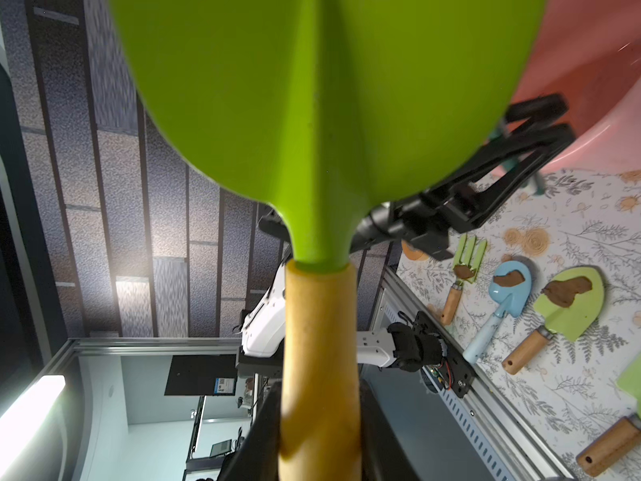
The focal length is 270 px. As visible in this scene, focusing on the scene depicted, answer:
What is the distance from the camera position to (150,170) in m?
0.621

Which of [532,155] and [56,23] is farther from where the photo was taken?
[56,23]

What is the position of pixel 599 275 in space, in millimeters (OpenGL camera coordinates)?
(369, -43, -360)

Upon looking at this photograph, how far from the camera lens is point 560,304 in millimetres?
396

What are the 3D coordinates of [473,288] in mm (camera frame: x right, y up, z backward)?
(311, -91, -552)

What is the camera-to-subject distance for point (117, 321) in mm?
750

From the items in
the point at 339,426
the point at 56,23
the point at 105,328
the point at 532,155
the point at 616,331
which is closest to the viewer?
the point at 339,426

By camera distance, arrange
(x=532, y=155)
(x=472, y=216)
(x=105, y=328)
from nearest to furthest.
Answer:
(x=532, y=155)
(x=472, y=216)
(x=105, y=328)

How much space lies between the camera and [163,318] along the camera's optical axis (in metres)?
0.779

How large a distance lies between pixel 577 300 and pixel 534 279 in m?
0.065

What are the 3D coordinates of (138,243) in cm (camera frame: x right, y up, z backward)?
(-46.3, -0.7, -67.8)

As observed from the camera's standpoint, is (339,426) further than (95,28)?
No

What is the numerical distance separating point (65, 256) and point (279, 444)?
0.850 m

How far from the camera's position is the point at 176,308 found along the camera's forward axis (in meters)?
0.775

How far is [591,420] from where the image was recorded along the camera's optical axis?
0.357m

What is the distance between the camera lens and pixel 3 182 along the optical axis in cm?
164.7

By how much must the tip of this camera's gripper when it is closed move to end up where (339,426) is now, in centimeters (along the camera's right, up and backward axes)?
(0.5, 0.9, 2.9)

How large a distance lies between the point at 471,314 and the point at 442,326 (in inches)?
3.71

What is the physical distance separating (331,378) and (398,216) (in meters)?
0.144

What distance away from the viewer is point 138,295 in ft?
2.406

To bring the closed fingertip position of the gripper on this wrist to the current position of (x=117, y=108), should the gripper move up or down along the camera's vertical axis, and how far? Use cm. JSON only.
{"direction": "up", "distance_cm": 31.1}

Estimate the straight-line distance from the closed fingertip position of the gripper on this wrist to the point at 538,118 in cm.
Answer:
19.3

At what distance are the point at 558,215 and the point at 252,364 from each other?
1.737 feet

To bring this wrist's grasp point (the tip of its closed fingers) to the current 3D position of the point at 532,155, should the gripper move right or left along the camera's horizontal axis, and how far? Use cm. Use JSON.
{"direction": "right", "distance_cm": 13.0}

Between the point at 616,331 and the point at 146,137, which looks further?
the point at 146,137

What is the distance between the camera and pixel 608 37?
1.063 ft

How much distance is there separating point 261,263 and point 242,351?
0.339 metres
